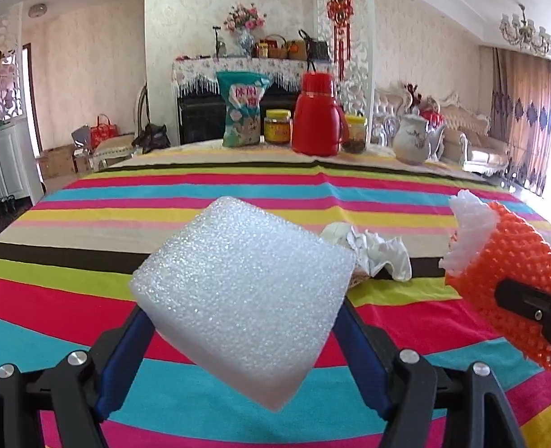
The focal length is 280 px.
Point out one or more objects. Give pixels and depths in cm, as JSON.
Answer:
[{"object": "crumpled tissue", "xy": [375, 250], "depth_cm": 28.8}, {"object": "foam block", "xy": [245, 290], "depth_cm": 8.7}, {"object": "bench", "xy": [112, 150], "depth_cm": 229.6}]

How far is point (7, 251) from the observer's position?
286mm

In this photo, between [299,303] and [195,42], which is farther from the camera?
[195,42]

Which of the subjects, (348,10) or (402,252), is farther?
(348,10)

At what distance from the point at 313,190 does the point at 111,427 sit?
48.1 centimetres

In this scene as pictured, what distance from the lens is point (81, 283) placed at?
0.842 ft

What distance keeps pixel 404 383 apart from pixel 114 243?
1.218ft

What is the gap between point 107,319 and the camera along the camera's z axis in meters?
0.219

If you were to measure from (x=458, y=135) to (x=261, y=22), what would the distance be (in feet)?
9.278

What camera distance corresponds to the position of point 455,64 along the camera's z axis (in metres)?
3.307

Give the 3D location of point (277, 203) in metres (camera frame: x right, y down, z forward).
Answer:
(0.004, -0.035, 0.463)

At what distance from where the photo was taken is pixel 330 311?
9.0 cm

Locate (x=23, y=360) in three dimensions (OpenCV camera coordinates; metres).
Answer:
(-0.226, 0.126, 0.149)

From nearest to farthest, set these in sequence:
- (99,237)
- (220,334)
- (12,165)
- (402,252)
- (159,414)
(220,334), (159,414), (402,252), (99,237), (12,165)

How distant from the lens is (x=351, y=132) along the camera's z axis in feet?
2.582

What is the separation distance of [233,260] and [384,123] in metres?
3.191

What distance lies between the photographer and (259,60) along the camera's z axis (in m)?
2.184

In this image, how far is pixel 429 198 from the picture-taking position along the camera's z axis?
0.526m
